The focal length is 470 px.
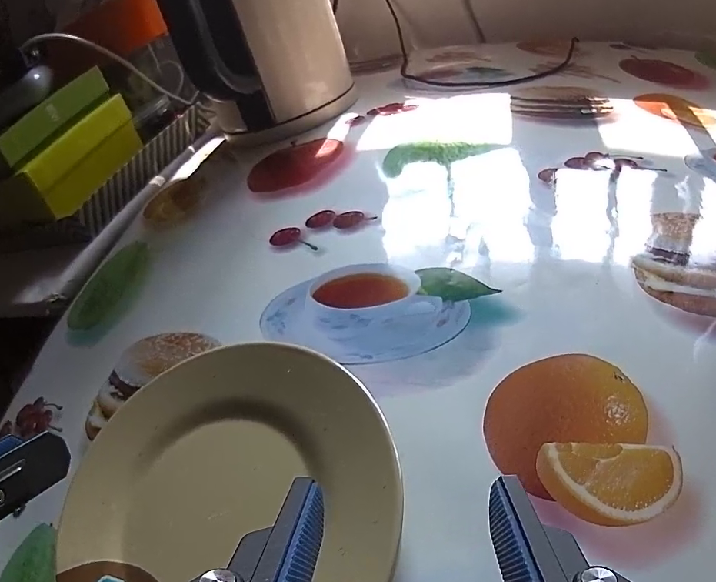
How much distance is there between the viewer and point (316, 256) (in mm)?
276

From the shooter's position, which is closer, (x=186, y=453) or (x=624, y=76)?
(x=186, y=453)

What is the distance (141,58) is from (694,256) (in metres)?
0.619

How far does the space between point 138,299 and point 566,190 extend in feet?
0.941

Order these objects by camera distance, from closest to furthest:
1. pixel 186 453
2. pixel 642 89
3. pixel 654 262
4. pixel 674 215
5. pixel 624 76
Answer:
pixel 186 453 < pixel 654 262 < pixel 674 215 < pixel 642 89 < pixel 624 76

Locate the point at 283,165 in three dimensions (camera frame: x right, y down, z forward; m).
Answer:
(-0.062, -0.104, 0.381)

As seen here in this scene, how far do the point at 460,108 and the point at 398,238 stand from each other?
181mm

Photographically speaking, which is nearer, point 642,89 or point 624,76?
point 642,89

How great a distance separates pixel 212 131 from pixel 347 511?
54.6cm

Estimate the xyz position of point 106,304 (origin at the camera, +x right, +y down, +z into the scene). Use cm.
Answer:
(-18.8, 0.4, 31.8)

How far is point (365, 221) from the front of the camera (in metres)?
0.288

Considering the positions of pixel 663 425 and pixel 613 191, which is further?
pixel 613 191

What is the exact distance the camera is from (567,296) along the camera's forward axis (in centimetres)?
20.3

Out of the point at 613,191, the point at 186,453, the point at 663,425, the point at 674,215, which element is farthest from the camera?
the point at 613,191

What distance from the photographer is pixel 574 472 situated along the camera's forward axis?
145mm

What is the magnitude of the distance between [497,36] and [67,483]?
65.6cm

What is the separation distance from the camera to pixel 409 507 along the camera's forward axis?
0.155 meters

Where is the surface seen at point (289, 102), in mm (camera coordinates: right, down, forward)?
(-64, -174, 408)

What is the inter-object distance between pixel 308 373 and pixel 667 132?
1.032 feet

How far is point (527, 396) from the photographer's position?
0.566ft

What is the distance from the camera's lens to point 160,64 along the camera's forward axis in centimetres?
54.0

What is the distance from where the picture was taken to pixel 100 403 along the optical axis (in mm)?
247

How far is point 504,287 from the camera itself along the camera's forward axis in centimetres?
21.7
